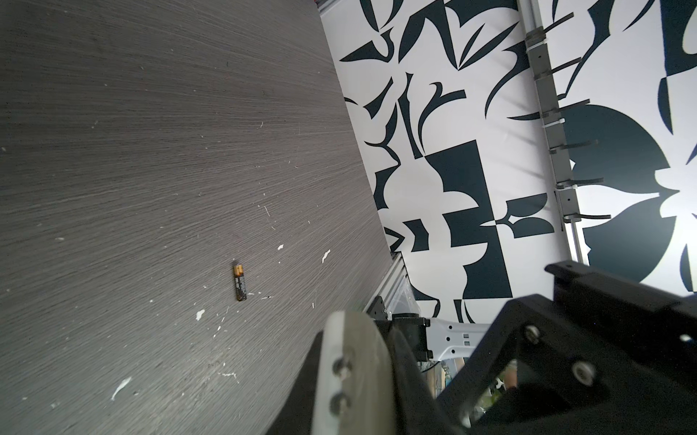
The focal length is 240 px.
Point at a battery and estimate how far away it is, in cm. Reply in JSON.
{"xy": [240, 287], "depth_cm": 30.8}
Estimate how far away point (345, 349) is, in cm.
6.7
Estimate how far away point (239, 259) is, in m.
0.32
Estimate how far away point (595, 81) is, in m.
0.50
